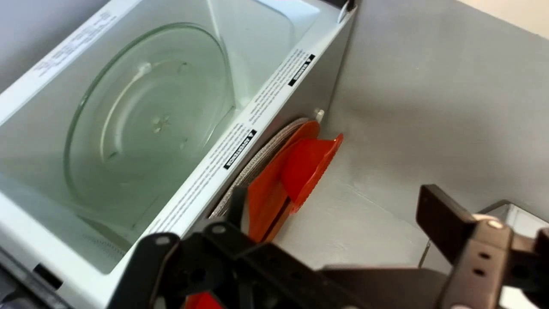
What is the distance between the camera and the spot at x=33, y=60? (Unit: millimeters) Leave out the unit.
398

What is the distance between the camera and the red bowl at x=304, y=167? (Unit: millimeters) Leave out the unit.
426

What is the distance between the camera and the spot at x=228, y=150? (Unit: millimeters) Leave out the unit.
333

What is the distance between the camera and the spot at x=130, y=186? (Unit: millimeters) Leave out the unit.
588

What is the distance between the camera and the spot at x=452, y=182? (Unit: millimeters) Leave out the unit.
618

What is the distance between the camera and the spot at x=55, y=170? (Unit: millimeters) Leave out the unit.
431

